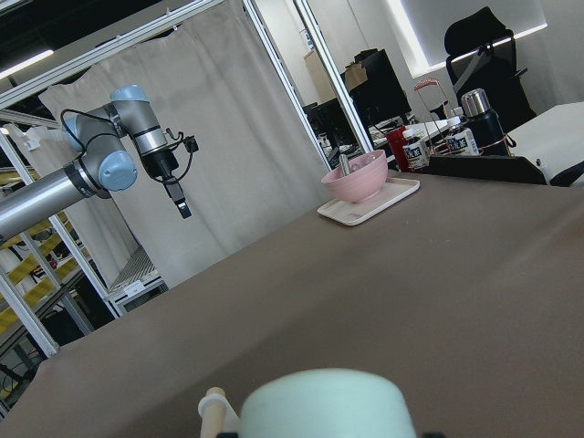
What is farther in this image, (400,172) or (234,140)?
(234,140)

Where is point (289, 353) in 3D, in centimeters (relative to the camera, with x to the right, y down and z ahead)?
(-0.5, 20.6, 63.9)

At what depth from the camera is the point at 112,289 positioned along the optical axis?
2.00m

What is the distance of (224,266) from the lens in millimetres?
1276

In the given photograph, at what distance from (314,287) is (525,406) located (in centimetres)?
47.4

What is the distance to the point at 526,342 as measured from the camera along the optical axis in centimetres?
43.4

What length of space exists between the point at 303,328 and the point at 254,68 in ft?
4.88

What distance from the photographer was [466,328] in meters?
0.50

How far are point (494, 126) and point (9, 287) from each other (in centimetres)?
142.8

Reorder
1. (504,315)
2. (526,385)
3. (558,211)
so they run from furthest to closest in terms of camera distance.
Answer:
(558,211), (504,315), (526,385)

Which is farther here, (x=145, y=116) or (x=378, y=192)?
(x=378, y=192)

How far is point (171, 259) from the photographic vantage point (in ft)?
6.24

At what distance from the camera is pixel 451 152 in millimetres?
1079

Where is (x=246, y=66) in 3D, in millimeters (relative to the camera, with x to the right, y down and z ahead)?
(-208, -680, 1892)

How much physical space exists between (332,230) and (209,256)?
3.218 feet

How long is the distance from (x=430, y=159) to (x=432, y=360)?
73.6 cm

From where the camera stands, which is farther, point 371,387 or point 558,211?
point 558,211

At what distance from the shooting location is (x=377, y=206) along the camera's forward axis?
107.6 centimetres

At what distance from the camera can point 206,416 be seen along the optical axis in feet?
0.86

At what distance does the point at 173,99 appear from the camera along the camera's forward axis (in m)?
1.86

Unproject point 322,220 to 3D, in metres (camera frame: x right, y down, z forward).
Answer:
(0.085, 0.008, 1.218)

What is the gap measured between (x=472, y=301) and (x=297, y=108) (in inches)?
60.81

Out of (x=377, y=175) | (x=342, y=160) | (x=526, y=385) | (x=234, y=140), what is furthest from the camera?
(x=234, y=140)
